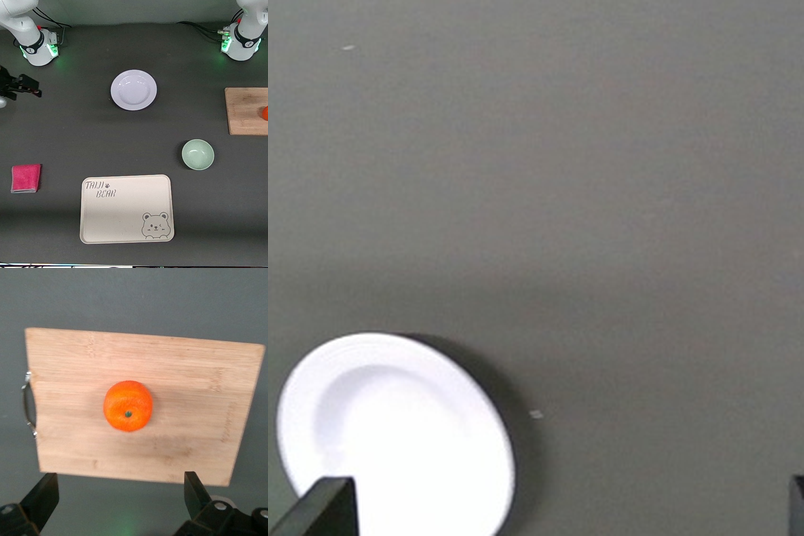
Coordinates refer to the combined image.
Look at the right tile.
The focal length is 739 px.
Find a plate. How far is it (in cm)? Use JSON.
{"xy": [398, 449], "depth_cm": 65.7}
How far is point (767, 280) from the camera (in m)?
0.546
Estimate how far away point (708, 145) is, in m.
0.531
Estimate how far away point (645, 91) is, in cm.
53.2
